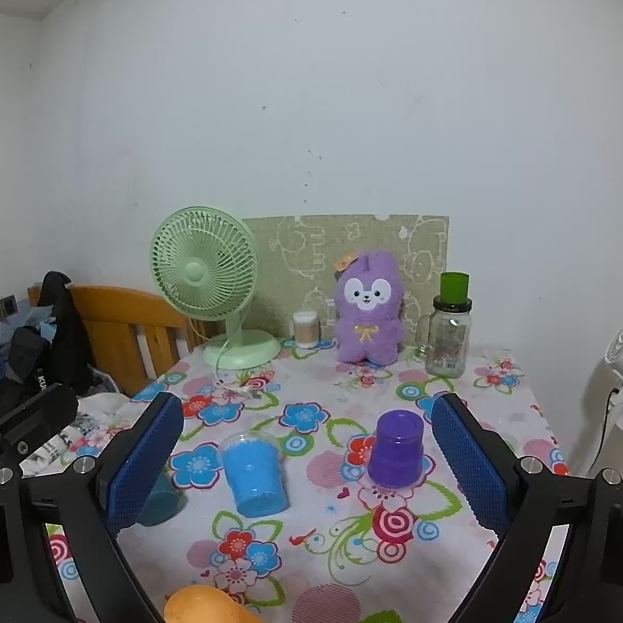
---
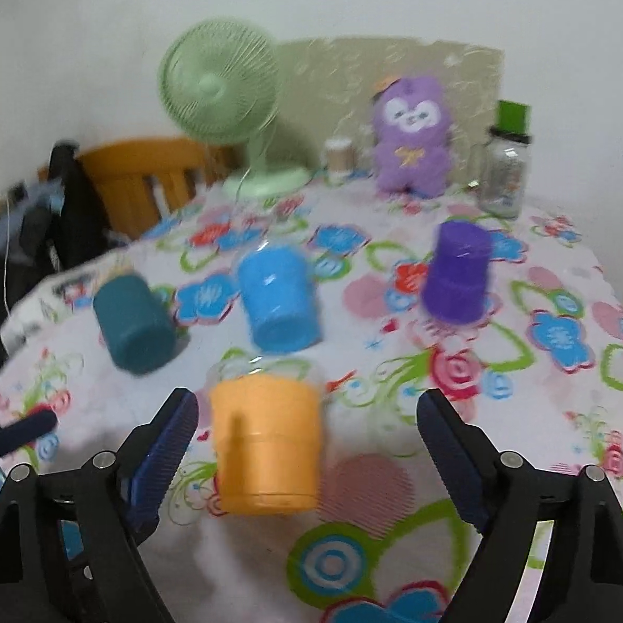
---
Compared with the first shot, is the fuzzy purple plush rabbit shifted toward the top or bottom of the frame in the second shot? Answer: Top.
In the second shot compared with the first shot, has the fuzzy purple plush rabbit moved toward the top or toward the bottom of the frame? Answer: Toward the top.
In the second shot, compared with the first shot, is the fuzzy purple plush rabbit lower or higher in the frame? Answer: Higher.
